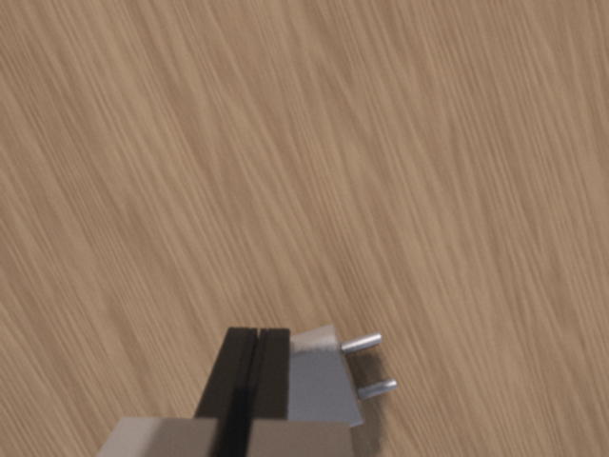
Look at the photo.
How far into the scene is the plug at (x=328, y=377), counting from the camera, in centimetres? Leave out the unit.

14.2

What distance separates the spot at (x=553, y=387) from the camera, in centimetres? Leave out the unit.

15.9

Estimate the real-world distance between the plug at (x=328, y=377) and the spot at (x=367, y=27). (Unit: centimetres) Leave out the unit.

11.9

Compute the depth of the spot at (x=453, y=229) in camera coordinates. (Unit: centimetres) Leave out the unit.

14.8

At what distance from the camera does the spot at (x=353, y=370) appear, in centimetres? Leave out the unit.

15.7

What depth does the camera see the spot at (x=367, y=27) at, in centimetres? Leave out the unit.

13.6

From the camera, how far is the spot at (x=330, y=180), in centimetres? Leave out the unit.

14.5

